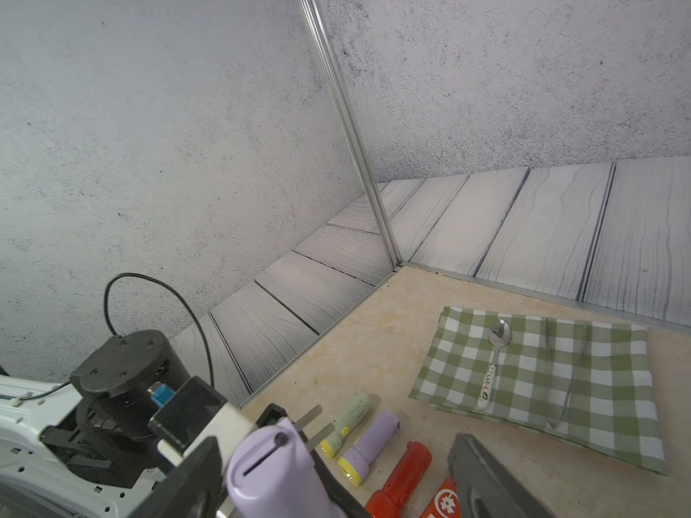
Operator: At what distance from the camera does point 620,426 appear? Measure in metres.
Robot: About 0.368 metres.
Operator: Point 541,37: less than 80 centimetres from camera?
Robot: Yes.
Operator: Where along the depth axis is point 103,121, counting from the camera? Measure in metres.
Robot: About 0.523 metres.
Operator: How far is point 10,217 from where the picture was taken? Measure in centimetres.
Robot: About 47.5 centimetres.
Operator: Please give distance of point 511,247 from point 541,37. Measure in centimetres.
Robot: About 34.0 centimetres.
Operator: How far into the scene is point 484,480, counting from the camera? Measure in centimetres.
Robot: About 7.2 centimetres.
